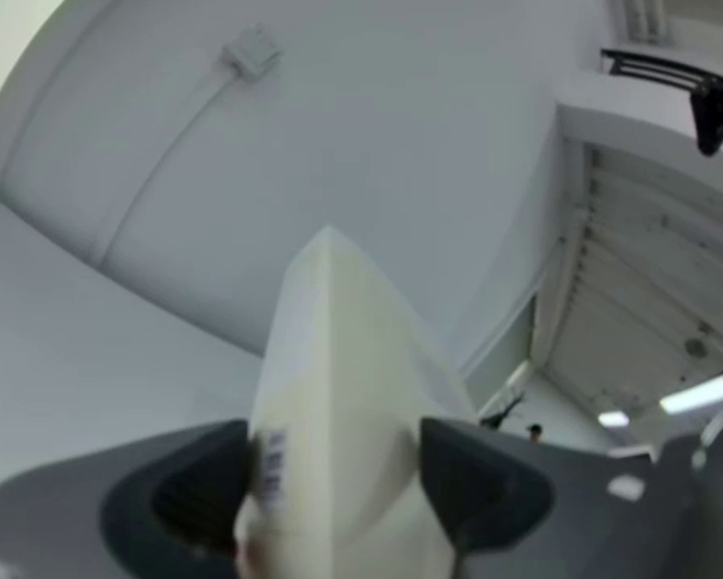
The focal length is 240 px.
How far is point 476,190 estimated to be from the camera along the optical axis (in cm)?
80.9

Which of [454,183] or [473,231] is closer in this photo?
[454,183]

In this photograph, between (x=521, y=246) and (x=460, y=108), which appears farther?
(x=521, y=246)

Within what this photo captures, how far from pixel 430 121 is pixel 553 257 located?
1703 millimetres

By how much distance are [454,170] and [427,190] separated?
129mm

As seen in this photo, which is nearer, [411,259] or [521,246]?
[411,259]

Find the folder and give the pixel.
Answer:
[343, 454]

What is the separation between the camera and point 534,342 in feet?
10.486

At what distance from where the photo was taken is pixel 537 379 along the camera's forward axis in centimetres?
381.4

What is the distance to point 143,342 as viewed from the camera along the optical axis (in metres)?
0.289

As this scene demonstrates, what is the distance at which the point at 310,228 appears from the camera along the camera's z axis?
1.803 feet

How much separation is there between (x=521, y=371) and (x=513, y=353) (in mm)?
1364

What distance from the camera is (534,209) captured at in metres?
1.140

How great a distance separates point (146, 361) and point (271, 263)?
0.333m

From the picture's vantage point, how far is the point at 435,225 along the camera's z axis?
77.3cm

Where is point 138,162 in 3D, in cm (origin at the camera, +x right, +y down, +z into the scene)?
(-38.8, -23.4, 30.1)

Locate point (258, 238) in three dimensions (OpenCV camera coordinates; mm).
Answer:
(-222, -114, 494)

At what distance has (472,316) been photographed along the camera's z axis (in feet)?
4.195
